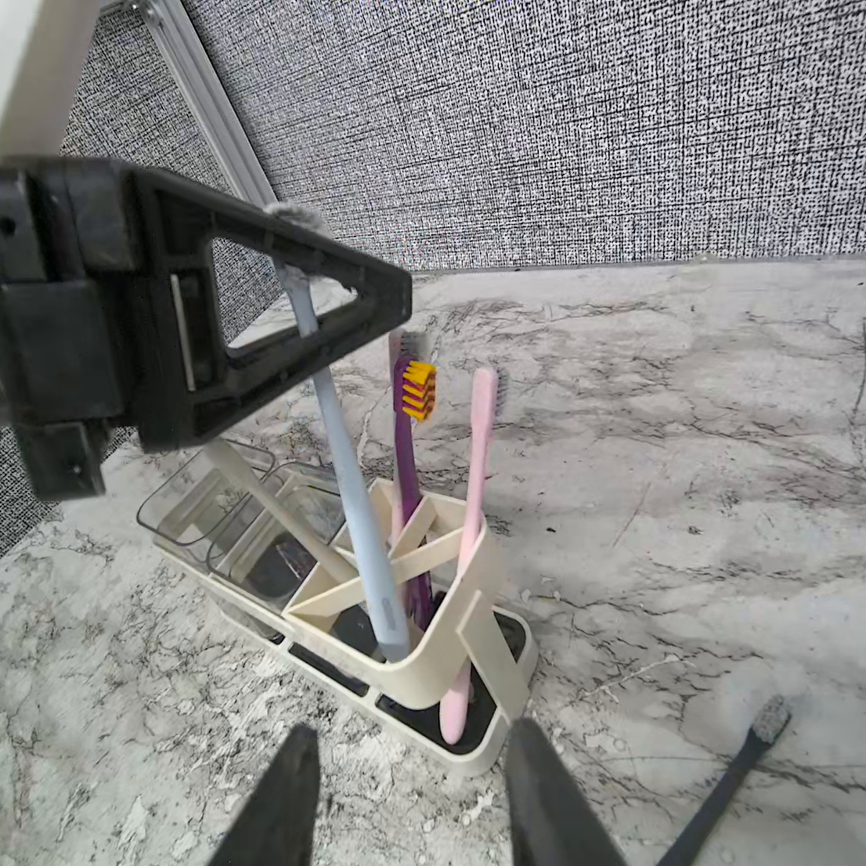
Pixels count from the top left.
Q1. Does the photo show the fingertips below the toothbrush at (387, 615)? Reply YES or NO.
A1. YES

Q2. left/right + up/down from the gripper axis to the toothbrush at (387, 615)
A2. left 1.1 cm and down 5.0 cm

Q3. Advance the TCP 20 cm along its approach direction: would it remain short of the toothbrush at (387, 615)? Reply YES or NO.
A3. NO

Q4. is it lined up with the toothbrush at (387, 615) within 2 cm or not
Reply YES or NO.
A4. NO

